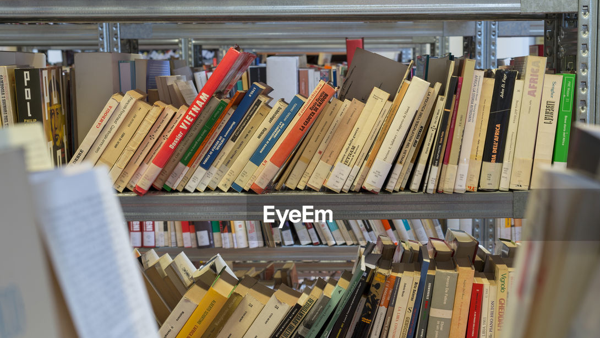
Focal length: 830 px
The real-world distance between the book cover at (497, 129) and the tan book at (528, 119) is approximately 0.05 m.
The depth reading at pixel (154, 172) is 1.28 m.
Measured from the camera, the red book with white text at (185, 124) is 1.28 m away.
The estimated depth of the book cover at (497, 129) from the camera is 1.30 m.
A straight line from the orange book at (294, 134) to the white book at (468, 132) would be 0.27 m long.
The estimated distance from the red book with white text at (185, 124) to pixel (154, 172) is 0.09 m.
